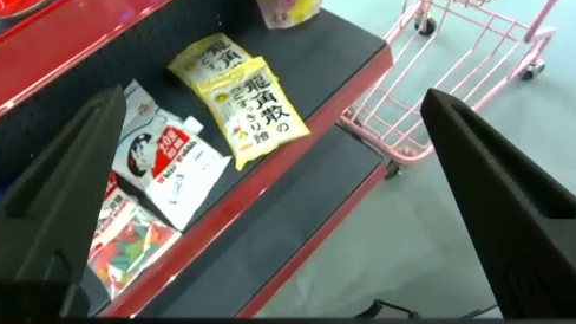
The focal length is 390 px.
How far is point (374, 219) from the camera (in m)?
1.034
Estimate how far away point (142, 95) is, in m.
0.685
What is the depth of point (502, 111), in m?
1.159
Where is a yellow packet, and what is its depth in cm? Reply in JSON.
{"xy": [260, 122], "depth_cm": 65.2}
